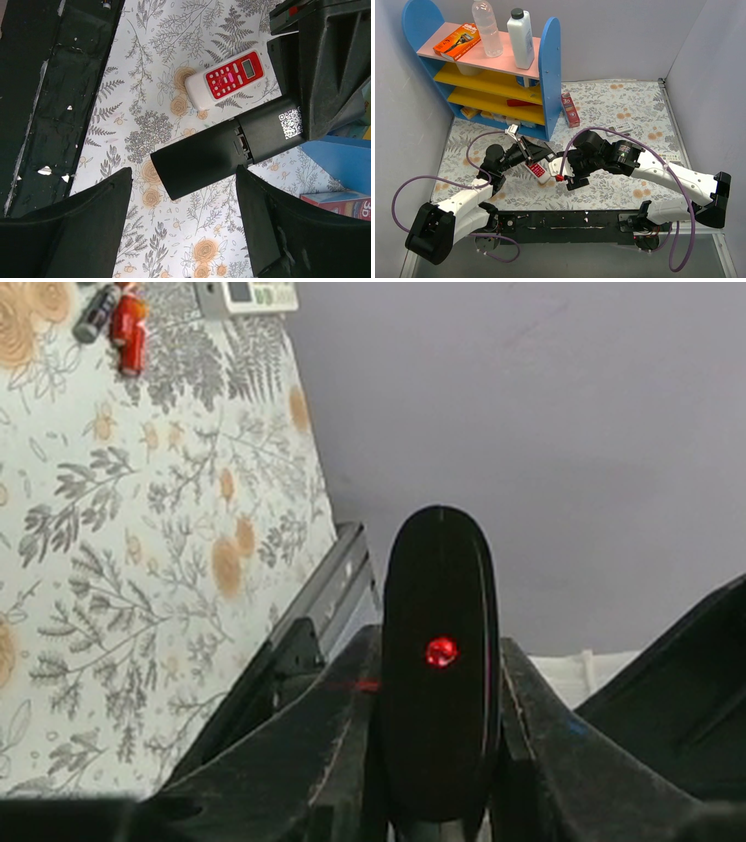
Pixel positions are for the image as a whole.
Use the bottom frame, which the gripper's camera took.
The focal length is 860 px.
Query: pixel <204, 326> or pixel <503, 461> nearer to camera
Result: Pixel <204, 326>
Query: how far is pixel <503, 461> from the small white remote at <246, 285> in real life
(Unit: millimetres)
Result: About 296 mm
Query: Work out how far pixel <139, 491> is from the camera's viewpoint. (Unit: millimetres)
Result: About 460 mm
